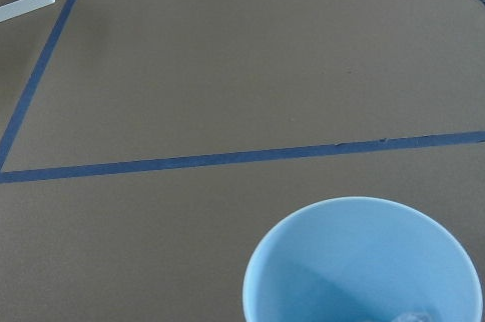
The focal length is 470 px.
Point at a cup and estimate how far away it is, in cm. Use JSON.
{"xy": [348, 260], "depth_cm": 20.1}
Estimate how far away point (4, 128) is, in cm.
35.0
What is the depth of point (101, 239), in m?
0.276
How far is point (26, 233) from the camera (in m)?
0.282
